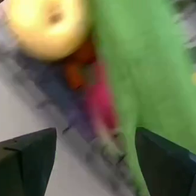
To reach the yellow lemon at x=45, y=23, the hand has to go left.
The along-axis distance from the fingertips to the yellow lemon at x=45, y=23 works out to 7.7 cm.
